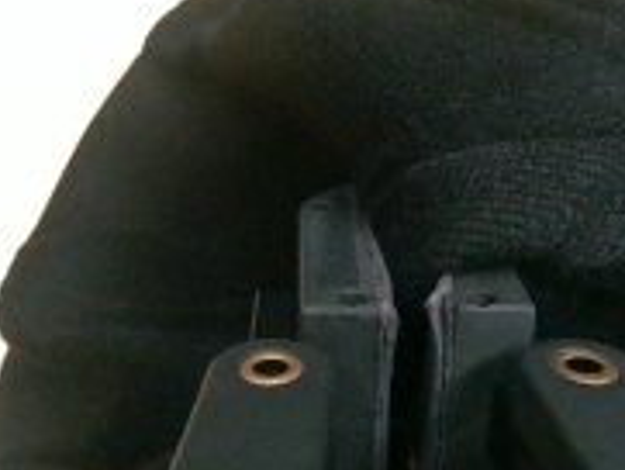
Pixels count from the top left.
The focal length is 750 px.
- From the camera, how far is the surface at [260, 205]? [centimeters] Just the number.
= 13.2
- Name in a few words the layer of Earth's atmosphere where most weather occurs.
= The troposphere
- distance from camera to the surface at [305, 409]? [centimeters] Just the number.
= 6.8
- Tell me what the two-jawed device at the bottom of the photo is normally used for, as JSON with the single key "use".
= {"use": "gripping objects"}
- Need depth of the black knit near [547, 157] from the camera. [centimeters] Just the number.
= 9.3
- How far is the surface at [260, 233] away from the black knit near [547, 157]? [centimeters] Just the number.
= 5.5
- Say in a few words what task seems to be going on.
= Handling a piece of dark fabric
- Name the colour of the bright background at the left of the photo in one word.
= White
